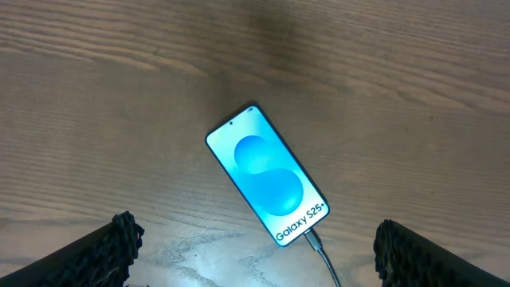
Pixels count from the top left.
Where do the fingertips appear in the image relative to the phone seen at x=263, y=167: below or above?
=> below
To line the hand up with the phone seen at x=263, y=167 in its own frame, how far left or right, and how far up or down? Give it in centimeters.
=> right 0.7cm, down 8.4cm
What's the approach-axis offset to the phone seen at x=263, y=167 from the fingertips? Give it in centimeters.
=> 18.6cm
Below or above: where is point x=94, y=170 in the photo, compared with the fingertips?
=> above
